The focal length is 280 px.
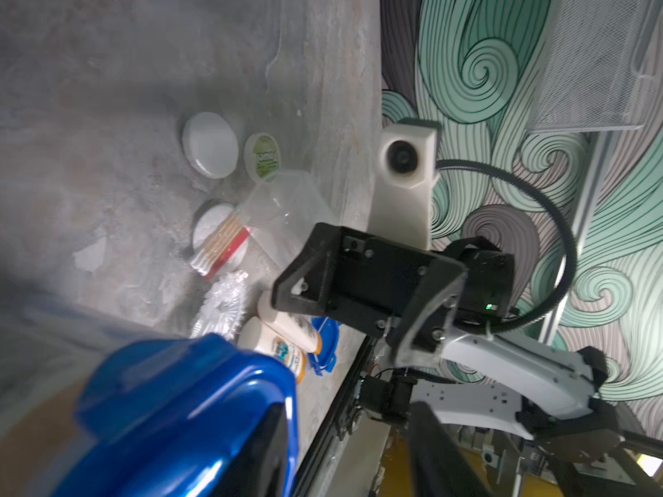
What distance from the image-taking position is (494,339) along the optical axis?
302mm

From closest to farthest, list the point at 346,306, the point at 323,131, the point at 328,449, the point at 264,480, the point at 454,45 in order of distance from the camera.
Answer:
1. the point at 264,480
2. the point at 346,306
3. the point at 323,131
4. the point at 328,449
5. the point at 454,45

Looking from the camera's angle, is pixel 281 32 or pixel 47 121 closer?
pixel 47 121

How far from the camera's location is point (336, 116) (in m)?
0.413

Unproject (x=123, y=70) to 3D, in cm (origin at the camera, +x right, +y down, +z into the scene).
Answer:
(-12.4, -10.0, 17.5)

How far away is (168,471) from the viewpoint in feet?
0.247

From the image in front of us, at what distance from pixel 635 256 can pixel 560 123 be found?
33.5 centimetres

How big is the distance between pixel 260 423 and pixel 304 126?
12.71 inches

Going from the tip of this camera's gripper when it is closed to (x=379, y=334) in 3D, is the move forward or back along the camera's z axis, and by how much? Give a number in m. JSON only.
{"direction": "forward", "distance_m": 0.101}

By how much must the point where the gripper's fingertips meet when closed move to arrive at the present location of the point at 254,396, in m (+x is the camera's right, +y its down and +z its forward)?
(-0.032, -0.003, 0.005)

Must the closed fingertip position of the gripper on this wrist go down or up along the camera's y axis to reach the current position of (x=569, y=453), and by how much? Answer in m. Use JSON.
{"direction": "down", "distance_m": 0.175}

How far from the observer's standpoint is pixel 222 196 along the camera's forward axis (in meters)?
0.250

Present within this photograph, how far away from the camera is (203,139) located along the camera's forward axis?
0.714 ft

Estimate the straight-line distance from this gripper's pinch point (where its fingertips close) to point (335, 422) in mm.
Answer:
498

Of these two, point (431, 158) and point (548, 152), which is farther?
point (548, 152)

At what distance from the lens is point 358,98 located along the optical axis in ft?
1.546

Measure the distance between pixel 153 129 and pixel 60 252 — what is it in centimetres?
8.9

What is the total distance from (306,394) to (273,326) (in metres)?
0.183

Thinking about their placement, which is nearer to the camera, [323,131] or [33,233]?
[33,233]

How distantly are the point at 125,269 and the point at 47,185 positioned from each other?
58 millimetres

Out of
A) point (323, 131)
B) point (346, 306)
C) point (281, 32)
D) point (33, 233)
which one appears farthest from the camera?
point (323, 131)

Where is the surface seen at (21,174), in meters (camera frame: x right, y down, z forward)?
(-0.150, -0.033, 0.144)

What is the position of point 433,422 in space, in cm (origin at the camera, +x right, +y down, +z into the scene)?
(3.0, 4.7, 7.8)

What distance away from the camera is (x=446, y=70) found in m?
0.574

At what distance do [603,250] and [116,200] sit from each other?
822mm

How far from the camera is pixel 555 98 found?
462 millimetres

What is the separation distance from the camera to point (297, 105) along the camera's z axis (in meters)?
0.328
